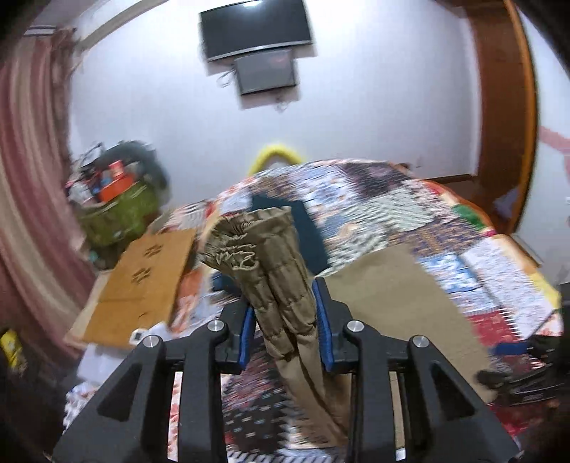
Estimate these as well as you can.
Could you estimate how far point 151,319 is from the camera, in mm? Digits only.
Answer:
439
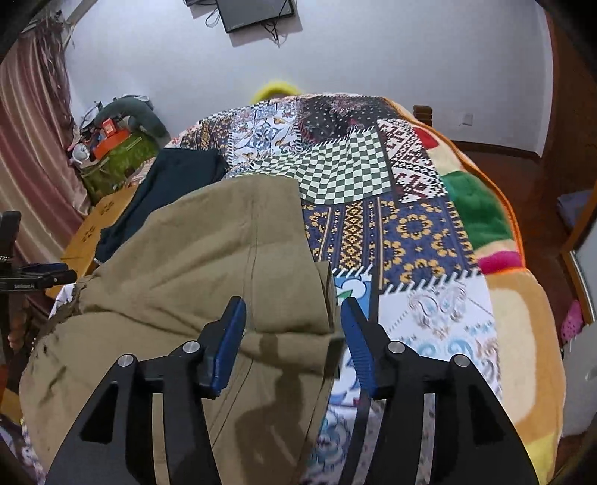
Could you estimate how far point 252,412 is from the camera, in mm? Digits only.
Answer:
135
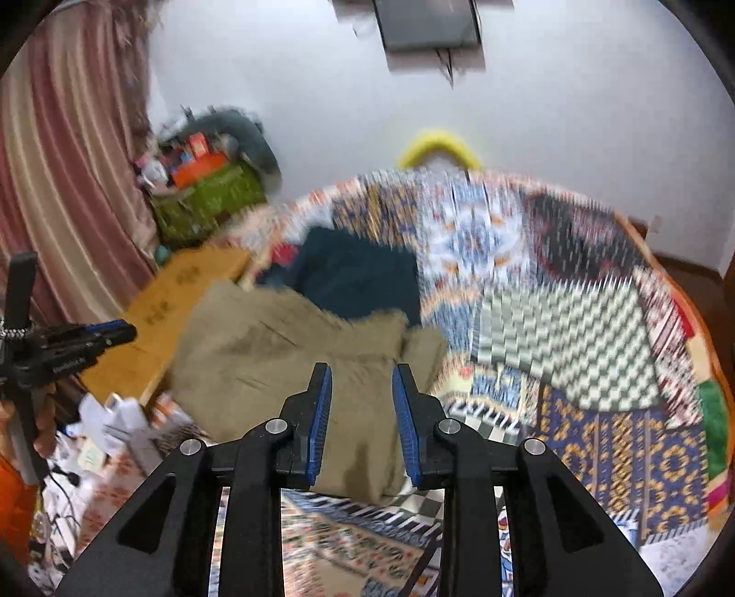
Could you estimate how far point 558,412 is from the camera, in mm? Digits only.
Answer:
216
